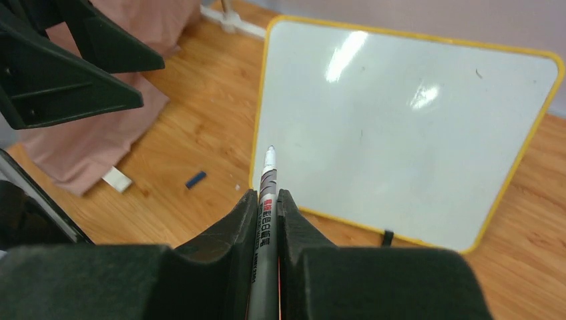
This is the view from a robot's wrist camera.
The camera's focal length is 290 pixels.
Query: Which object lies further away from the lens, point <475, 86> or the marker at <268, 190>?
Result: point <475, 86>
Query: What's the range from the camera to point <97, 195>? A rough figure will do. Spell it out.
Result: five hundred thirty-six millimetres
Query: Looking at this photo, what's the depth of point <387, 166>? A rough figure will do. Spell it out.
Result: three hundred ninety-seven millimetres
